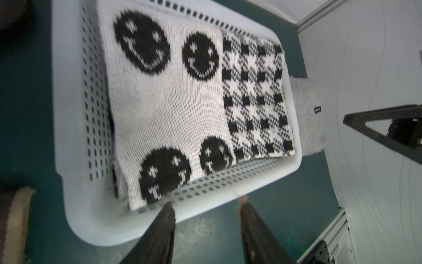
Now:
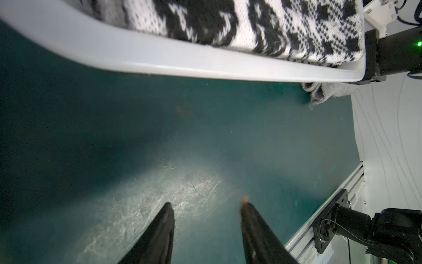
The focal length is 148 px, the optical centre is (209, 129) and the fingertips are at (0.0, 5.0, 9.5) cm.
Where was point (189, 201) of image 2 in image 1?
out of view
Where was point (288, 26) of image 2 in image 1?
[235, 145]
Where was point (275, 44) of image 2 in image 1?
[222, 169]
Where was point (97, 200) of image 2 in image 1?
out of view
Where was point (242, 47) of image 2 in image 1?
[196, 179]
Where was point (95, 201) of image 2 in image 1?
out of view
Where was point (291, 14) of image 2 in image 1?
[237, 136]
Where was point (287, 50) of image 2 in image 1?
[234, 162]
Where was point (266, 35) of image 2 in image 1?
[213, 166]
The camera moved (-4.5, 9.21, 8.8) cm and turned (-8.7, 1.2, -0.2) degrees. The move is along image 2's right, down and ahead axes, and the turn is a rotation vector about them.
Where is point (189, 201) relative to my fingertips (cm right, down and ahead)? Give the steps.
Match in image 1: out of view, so can't triangulate
Depth ≈ 17.2 cm
Right of the camera ≈ -2.4 cm
Down from the camera ≈ 7.9 cm
Offset = (right, down, depth) - fingertips = (-2.4, 7.9, 17.2) - (0.0, 5.0, 9.5) = (-2.4, 2.9, 7.7) cm
Would the fingertips close on that exact spot? no
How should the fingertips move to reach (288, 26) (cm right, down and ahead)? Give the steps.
Match in image 1: (235, 145)
Lens distortion: small
With the camera's turn undone = (235, 145) rotated by (8.7, -1.2, 0.2) degrees = (232, 123)
Shift in y = 123 - 26 = 97 px
Pixels from centre = 123 - 129 = -6 px
Depth = (focal length * move down - pixels from centre * move ahead) / shift = (148 * 9.21 - (-6) * 8.8) / 97 = (1363.08 - (-52.8)) / 97 = 1415.88 / 97 = 14.6 cm
Right of the camera ≈ 7.9 cm
Down from the camera ≈ -9.5 cm
Offset = (right, down, depth) - fingertips = (7.9, -9.5, 14.6) - (0.0, 5.0, 9.5) = (7.9, -14.5, 5.1) cm
Would the fingertips close on that exact spot? no
